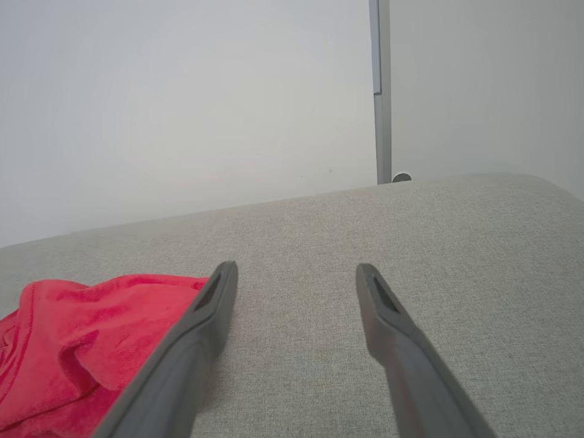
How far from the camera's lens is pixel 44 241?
551 mm

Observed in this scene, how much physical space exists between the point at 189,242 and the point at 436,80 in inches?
21.31

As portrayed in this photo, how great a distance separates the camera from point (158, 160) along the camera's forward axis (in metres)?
0.68

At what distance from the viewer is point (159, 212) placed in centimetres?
74.3

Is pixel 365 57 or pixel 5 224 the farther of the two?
pixel 5 224

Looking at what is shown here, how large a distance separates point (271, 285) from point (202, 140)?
0.45m

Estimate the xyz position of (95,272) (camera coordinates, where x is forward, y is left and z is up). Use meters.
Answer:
(0.400, 0.263, -0.072)

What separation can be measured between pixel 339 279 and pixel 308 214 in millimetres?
139

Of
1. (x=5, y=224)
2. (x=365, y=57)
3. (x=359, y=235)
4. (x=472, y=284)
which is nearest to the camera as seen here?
(x=472, y=284)

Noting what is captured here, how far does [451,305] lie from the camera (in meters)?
0.25

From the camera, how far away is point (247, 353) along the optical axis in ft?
0.84

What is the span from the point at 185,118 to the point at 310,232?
41.3 centimetres

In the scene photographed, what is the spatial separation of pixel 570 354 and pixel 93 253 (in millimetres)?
559

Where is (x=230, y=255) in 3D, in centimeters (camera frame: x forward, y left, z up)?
(36.6, 7.5, -4.5)

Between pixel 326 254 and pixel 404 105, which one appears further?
pixel 404 105

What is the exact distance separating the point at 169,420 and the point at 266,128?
2.028ft

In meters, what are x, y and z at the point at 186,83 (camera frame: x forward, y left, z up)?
(0.588, 0.207, 0.267)

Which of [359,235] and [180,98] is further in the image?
[180,98]

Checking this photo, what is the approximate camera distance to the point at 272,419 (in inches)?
8.32

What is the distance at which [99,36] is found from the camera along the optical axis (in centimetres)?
53.9

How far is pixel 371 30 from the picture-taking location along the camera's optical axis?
537 mm

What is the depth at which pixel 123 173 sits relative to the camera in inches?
27.24

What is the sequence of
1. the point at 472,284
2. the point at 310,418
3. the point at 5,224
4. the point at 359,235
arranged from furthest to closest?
1. the point at 5,224
2. the point at 359,235
3. the point at 472,284
4. the point at 310,418
